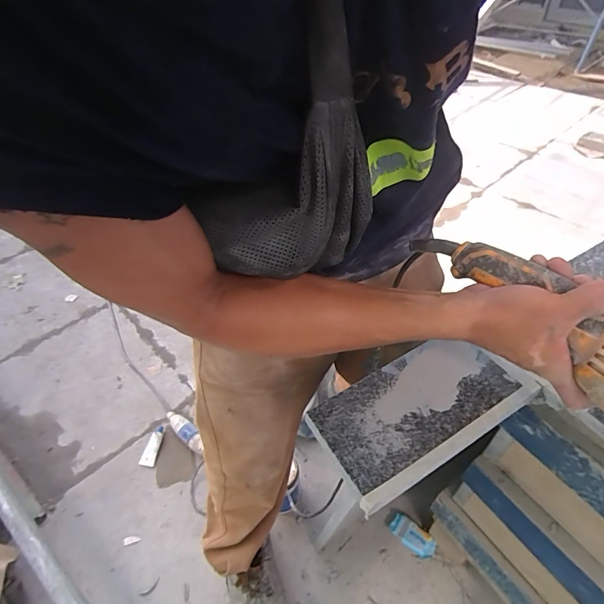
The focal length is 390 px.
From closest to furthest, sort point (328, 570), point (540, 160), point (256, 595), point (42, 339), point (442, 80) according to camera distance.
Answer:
point (442, 80)
point (256, 595)
point (328, 570)
point (42, 339)
point (540, 160)

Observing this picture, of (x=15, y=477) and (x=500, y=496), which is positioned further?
(x=15, y=477)

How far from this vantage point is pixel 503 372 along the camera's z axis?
38.9 cm

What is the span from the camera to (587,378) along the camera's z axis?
0.294 metres

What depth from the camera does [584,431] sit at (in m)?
0.453

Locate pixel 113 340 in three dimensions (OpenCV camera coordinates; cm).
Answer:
(-65.1, 13.2, 134.3)

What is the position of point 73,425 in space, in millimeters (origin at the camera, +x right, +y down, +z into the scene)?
(-677, 367, 1152)

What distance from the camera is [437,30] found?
0.200 meters

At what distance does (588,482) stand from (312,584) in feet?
2.236

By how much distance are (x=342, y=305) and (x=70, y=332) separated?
4.315 feet

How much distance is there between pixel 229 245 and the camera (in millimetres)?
306

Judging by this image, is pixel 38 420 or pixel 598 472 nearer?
pixel 598 472

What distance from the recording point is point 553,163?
2.158 metres

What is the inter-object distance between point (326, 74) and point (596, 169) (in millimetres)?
2545

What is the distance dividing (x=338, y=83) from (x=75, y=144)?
0.142 metres

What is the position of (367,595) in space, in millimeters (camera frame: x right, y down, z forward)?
(146, 652, 866)

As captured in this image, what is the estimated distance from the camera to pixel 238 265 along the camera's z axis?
327mm

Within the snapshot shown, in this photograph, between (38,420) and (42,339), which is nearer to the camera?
(38,420)

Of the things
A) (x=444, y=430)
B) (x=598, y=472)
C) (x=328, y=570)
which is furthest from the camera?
(x=328, y=570)

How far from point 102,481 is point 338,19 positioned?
1.199m

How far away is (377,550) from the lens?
0.926 metres

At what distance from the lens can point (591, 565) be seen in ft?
1.723

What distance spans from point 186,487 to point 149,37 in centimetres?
108.3
